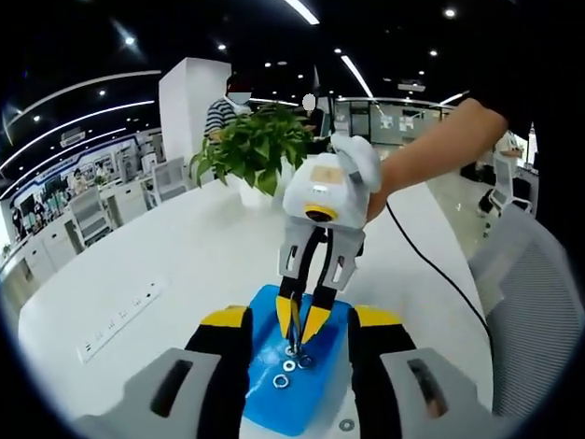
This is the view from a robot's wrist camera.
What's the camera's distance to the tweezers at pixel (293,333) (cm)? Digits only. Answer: 18.2
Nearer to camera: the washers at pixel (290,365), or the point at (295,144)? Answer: washers at pixel (290,365)
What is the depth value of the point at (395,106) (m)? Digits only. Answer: 4.598
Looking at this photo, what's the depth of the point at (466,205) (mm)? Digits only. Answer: 2350
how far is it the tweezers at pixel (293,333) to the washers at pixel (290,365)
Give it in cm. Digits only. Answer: 5.7
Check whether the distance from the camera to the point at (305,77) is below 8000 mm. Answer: Yes
